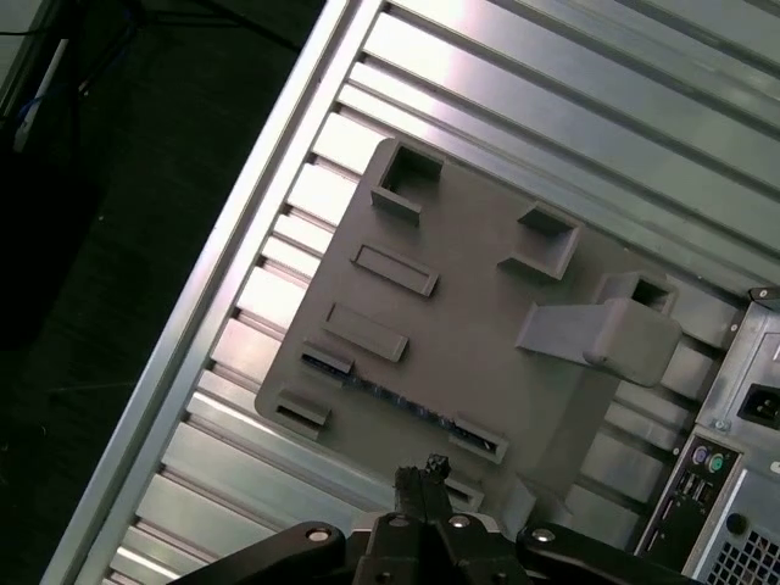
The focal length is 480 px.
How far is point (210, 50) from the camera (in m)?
1.165
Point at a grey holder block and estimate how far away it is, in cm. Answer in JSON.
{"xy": [622, 338], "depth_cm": 18.6}
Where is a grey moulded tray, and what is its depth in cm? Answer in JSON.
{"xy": [399, 366], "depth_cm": 32.4}
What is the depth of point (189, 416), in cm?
33.3
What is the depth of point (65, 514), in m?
1.122
